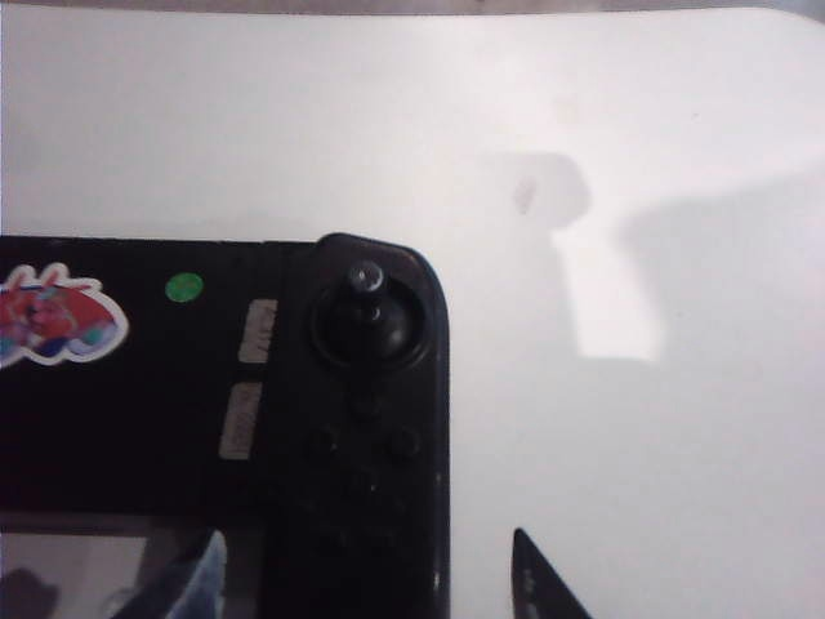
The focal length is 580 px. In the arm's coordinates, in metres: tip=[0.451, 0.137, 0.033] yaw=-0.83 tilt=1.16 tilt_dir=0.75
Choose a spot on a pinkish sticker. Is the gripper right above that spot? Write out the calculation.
Pinkish sticker: pixel (58, 319)
Spot straight below the gripper: (377, 570)
Error right in the picture ≈ -0.091 m
Error up in the picture ≈ 0.062 m
Picture right, in the arm's axes = (cos(yaw), sin(yaw)) = (cos(-0.83), sin(-0.83)) = (0.675, -0.738)
Picture up, in the arm's axes = (-sin(yaw), cos(yaw)) = (0.738, 0.675)
Move = error right * picture right + error up * picture up = -0.091 * (0.675, -0.738) + 0.062 * (0.738, 0.675) = (-0.016, 0.109) m
Goal = tip + move = (0.451, 0.137) + (-0.016, 0.109) = (0.435, 0.246) m
Distance to move = sqrt((-0.016)^2 + 0.109^2) = 0.110 m
Lined up (within 0.02 m)? 0.110 >= 0.02, so no
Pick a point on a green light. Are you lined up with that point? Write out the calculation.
Green light: pixel (184, 286)
Spot straight below the gripper: (377, 570)
Error right in the picture ≈ -0.059 m
Error up in the picture ≈ 0.073 m
Picture right, in the arm's axes = (cos(yaw), sin(yaw)) = (cos(-0.83), sin(-0.83)) = (0.675, -0.738)
Picture up, in the arm's axes = (-sin(yaw), cos(yaw)) = (0.738, 0.675)
Move = error right * picture right + error up * picture up = -0.059 * (0.675, -0.738) + 0.073 * (0.738, 0.675) = (0.014, 0.093) m
Goal = tip + move = (0.451, 0.137) + (0.014, 0.093) = (0.465, 0.230) m
Distance to move = sqrt(0.014^2 + 0.093^2) = 0.094 m
Lined up (within 0.02 m)? 0.094 >= 0.02, so no
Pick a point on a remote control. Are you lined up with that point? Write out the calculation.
Remote control: pixel (201, 381)
Spot straight below the gripper: (377, 570)
Error right in the picture ≈ -0.049 m
Error up in the picture ≈ 0.045 m
Picture right, in the arm's axes = (cos(yaw), sin(yaw)) = (cos(-0.83), sin(-0.83)) = (0.675, -0.738)
Picture up, in the arm's axes = (-sin(yaw), cos(yaw)) = (0.738, 0.675)
Move = error right * picture right + error up * picture up = -0.049 * (0.675, -0.738) + 0.045 * (0.738, 0.675) = (0.000, 0.067) m
Goal = tip + move = (0.451, 0.137) + (0.000, 0.067) = (0.451, 0.204) m
Distance to move = sqrt(0.000^2 + 0.067^2) = 0.067 m
Lined up (within 0.02 m)? 0.067 >= 0.02, so no
